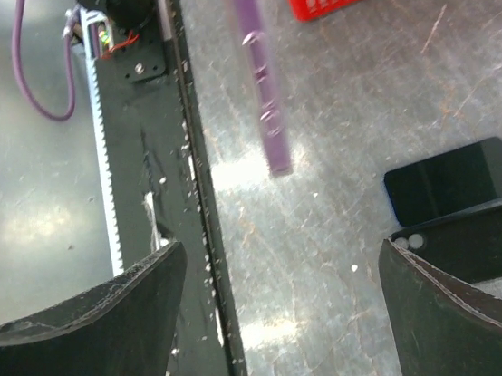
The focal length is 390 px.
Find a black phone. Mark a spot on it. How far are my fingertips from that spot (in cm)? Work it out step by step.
Where the fingertips would meet: at (282, 251), depth: about 14.9 cm
Black phone: at (439, 186), depth: about 45.1 cm
Ahead = object depth - fingertip depth = 45.1 - 14.9 = 30.2 cm
Right of the fingertips: about 17.8 cm
Down from the fingertips: about -3.9 cm
Distance = sqrt(ahead^2 + right^2 + down^2) = sqrt(30.2^2 + 17.8^2 + (-3.9)^2) = 35.3 cm
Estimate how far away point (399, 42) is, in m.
0.484
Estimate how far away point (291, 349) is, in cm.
45.9
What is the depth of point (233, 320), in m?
0.476
